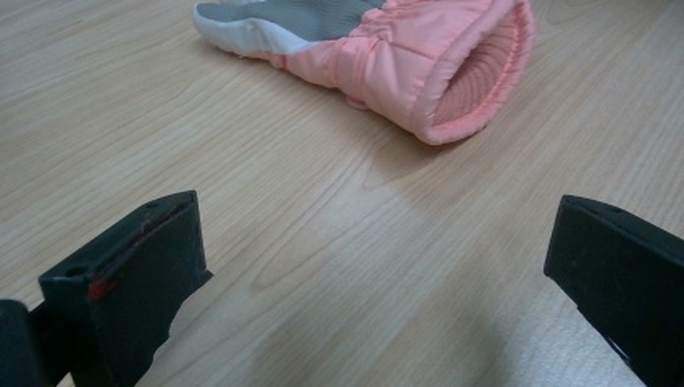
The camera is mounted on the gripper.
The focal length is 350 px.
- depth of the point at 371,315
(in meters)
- 0.115m.
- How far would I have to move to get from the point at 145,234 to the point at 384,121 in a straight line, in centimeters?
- 12.9cm.
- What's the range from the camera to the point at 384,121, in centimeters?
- 17.3cm.
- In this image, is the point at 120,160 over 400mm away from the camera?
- No.
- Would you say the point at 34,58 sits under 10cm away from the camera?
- No.
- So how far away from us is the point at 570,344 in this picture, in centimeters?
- 10.5cm.
